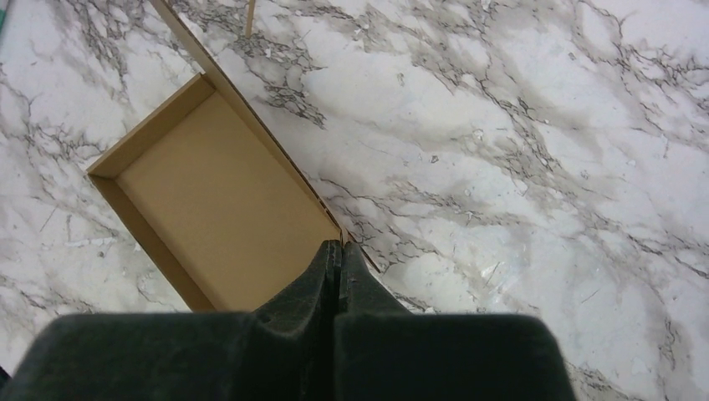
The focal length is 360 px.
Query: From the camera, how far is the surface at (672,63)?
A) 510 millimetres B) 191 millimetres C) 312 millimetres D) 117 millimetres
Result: C
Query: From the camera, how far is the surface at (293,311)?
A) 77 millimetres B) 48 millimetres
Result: A
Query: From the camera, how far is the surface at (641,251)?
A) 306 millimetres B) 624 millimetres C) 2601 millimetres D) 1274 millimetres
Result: A
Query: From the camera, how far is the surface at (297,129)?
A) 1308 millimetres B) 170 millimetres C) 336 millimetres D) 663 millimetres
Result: C
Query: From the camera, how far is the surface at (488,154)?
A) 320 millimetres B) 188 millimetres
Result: A
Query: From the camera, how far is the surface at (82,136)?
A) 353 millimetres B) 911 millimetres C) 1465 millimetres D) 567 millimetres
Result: A
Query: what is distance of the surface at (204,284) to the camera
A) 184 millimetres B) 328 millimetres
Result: B
